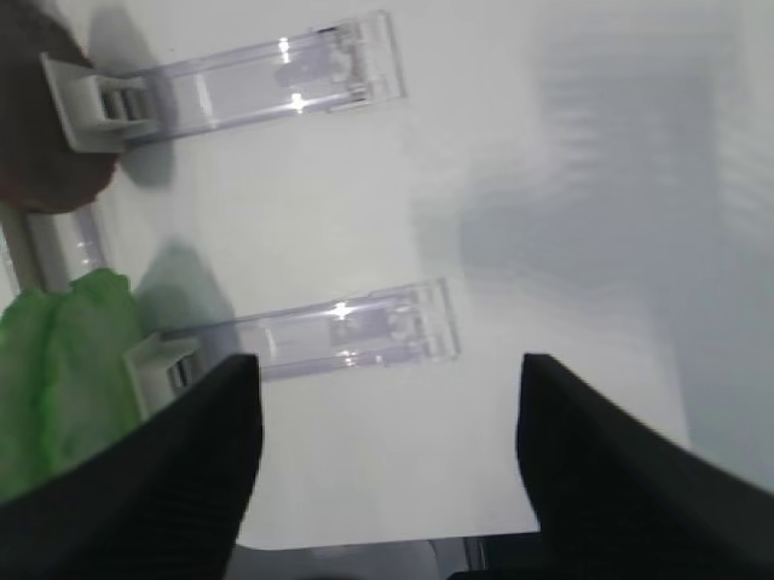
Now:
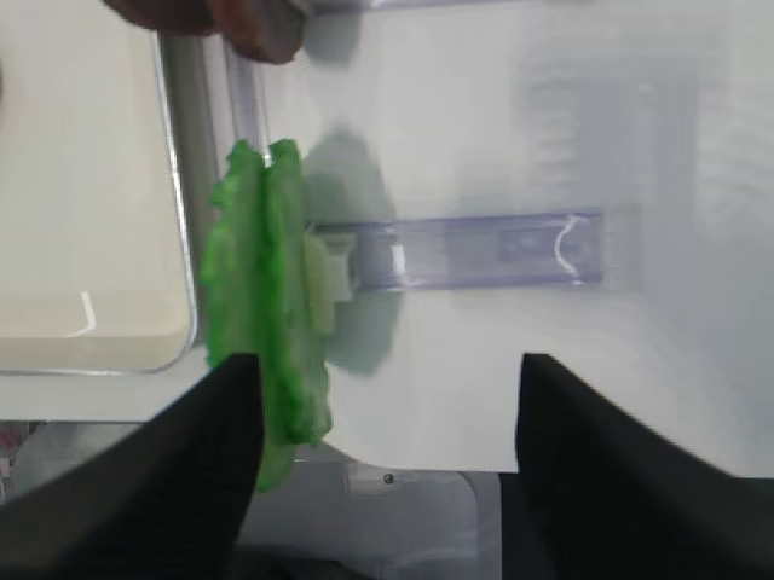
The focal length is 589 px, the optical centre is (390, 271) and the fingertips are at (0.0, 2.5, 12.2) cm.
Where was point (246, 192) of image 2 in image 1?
[19, 341]
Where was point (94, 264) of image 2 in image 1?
out of view
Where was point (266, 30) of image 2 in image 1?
[37, 191]
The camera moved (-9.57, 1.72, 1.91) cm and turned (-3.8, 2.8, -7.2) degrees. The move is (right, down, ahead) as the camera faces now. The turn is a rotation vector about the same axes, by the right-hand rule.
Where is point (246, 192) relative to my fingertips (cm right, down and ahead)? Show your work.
In image 1: (19, 341)
Lens distortion: small
Without the rotation = (19, 341) rotated by (3.8, -2.8, 7.2) degrees = (-25, 253)
Parallax in x = -25 - 246 = -271 px
Pixels from centre = -25 - 390 = -415 px
Depth = (focal length * move right - pixels from centre * move ahead) / parallax = (589 * (-9.57) - (-415) * 1.91) / (-271) = (-5636.73 - (-792.65)) / (-271) = -4844.08 / (-271) = 17.9 cm
Right of the camera = (x - centre x) * depth / focal length = (246 - 390) * 17.9 / 589 = -4.4 cm
Down from the camera = (y - centre y) * depth / focal length = (192 - 271) * 17.9 / 589 = -2.4 cm
Offset = (right, down, depth) - fingertips = (-4.4, -2.4, 17.9) - (0.0, 2.5, 12.2) = (-4.4, -4.9, 5.7) cm
Would closing now pinch that exact spot? no
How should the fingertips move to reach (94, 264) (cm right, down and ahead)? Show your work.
In image 1: out of view, so can't triangulate
Depth by eye ≈ 29.4 cm
Right of the camera ≈ -14.6 cm
Down from the camera ≈ -0.4 cm
Offset = (right, down, depth) - fingertips = (-14.6, -0.4, 29.4) - (0.0, 2.5, 12.2) = (-14.6, -2.9, 17.2) cm
Would closing now pinch that exact spot? no
